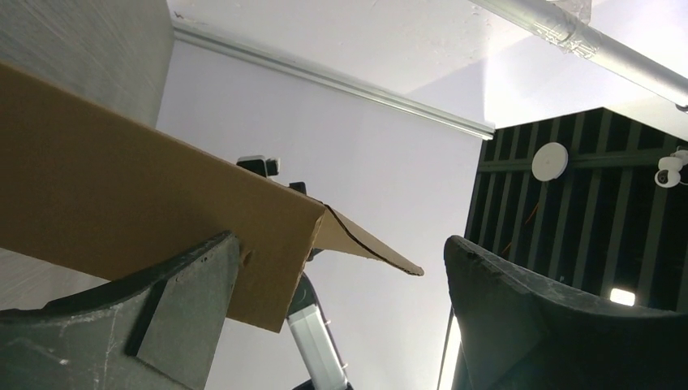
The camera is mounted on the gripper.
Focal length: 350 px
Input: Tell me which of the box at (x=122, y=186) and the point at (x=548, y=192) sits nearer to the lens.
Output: The box at (x=122, y=186)
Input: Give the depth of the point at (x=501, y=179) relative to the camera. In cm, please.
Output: Around 234.0 cm
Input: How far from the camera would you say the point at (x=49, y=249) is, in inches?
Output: Around 4.9 in
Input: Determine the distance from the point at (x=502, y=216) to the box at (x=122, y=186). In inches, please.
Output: Around 93.6 in
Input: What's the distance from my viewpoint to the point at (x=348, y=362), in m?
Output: Around 0.982 m
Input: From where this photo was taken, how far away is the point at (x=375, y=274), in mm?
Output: Around 995 mm
